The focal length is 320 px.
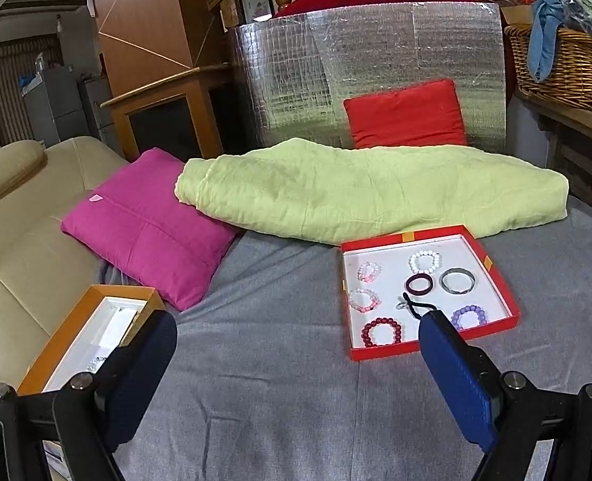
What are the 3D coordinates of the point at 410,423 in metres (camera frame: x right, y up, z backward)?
(0.140, -0.228, -0.334)

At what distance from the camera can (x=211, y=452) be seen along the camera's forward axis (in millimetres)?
352

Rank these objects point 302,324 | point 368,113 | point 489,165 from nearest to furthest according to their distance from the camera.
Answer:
point 302,324, point 489,165, point 368,113

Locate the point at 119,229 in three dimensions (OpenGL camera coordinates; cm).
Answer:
(-38.2, 2.1, -62.5)

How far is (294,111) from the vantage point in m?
1.152

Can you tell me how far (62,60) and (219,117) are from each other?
448.8cm

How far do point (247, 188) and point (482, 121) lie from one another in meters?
0.927

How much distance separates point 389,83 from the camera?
1.027 m

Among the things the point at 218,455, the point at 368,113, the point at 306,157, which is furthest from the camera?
the point at 368,113

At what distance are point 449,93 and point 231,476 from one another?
1201 mm

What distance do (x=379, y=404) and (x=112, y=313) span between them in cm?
55.4

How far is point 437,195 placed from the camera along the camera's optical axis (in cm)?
65.0

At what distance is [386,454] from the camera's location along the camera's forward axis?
1.012ft

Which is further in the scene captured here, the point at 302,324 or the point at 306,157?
the point at 306,157

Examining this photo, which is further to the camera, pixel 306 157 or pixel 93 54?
pixel 93 54

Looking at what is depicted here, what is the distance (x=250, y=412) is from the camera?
0.396m

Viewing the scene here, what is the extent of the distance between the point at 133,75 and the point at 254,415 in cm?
112.0

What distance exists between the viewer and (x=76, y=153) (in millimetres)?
889

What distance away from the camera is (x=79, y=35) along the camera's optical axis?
330.5 cm

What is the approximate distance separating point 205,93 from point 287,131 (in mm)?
362

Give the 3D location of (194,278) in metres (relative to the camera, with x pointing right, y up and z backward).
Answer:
(-0.206, -0.078, -0.634)

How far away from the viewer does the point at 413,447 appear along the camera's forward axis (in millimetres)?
308

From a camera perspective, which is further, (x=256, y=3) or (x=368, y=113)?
(x=256, y=3)
